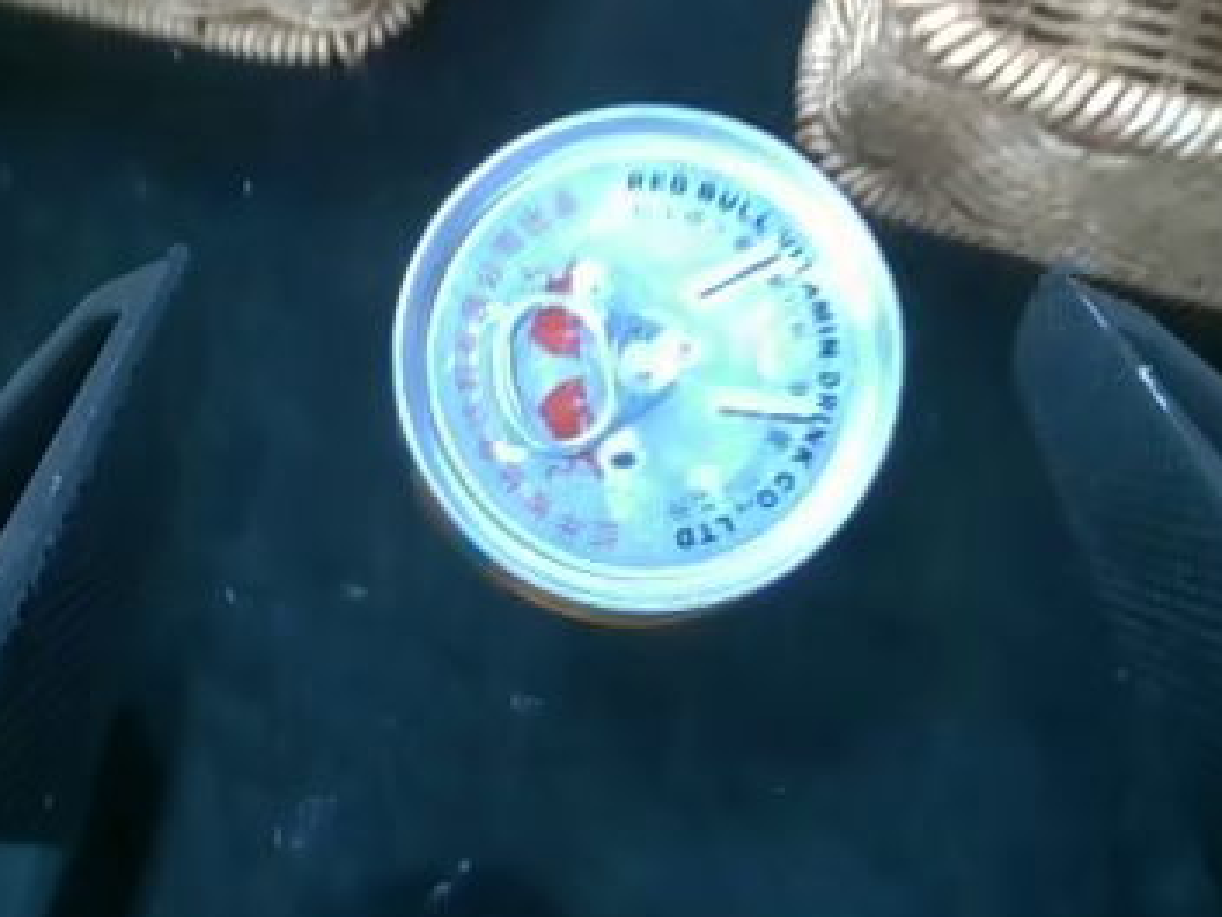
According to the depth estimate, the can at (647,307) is 5 inches from the camera.
